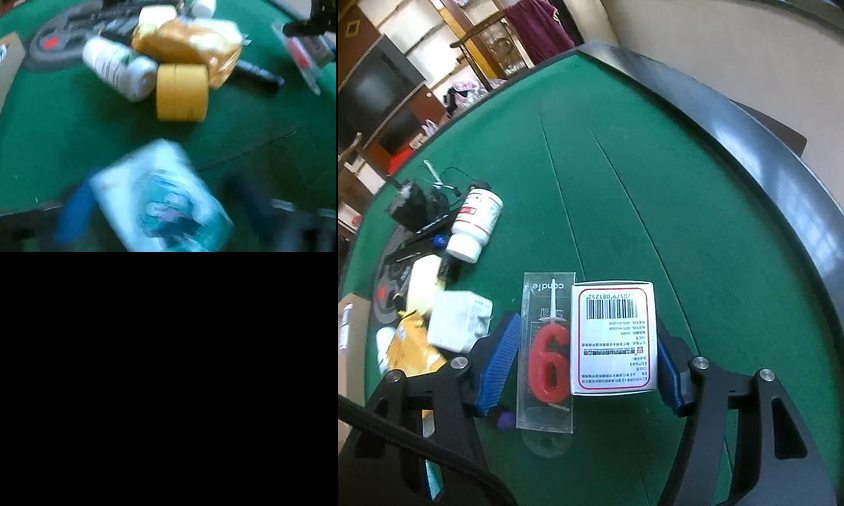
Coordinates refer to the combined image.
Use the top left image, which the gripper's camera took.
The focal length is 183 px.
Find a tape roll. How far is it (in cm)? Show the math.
Location: (182, 93)
Edges: (182, 121), (182, 64)
Size in pixels = 121 - 64 = 57 px
Actual size ≈ 3.9 cm
Distance = focal length × actual size / size in pixels = 183 × 3.9 / 57 = 12.5 cm
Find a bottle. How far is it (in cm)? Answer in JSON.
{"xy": [119, 69], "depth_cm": 12.9}
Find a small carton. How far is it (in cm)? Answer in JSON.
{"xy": [163, 213], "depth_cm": 8.1}
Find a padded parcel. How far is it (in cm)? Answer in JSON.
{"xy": [188, 42], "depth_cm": 12.6}
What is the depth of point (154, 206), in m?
0.083
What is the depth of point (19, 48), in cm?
18.3
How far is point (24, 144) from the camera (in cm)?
12.9
